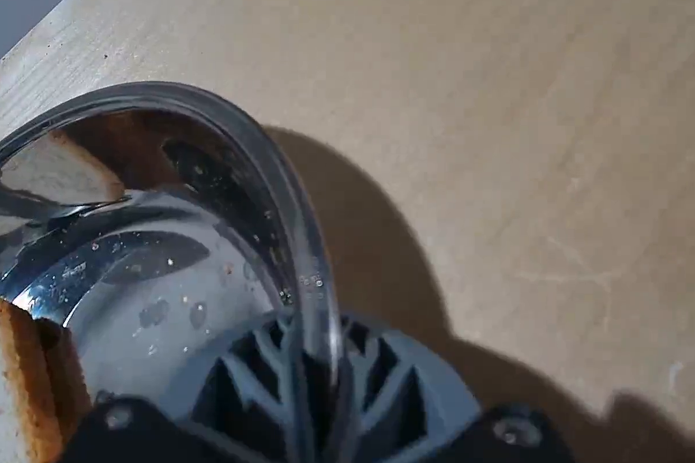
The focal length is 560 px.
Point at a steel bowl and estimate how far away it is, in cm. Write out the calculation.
Location: (143, 218)
Endpoints: (81, 96), (81, 366)
Apparent size = 366 − 96 = 270 px
Real size ≈ 7.5 cm
Distance = focal length × real size / apparent size = 560 × 7.5 / 270 = 15.6 cm
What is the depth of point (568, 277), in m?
0.112
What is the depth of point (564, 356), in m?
0.104
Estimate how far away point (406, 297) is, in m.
0.127
